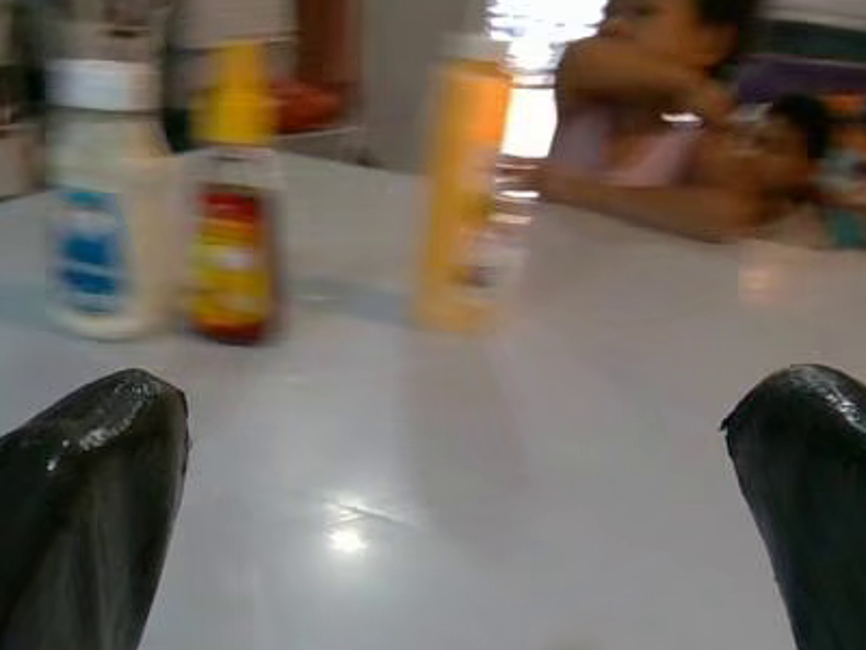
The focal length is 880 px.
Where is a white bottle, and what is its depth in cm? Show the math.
Location: (115, 176)
Opposite edges: (115, 61), (115, 339)
Size in the image = 339 - 61 = 278 px
True size ~ 13.7 cm
Distance = focal length * true size / size in the image = 880 * 13.7 / 278 = 43.4 cm
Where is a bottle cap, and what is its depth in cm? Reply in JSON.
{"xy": [111, 85], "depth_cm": 41.9}
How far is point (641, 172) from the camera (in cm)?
93.9
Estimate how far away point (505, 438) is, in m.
0.405
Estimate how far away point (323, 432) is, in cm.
39.4
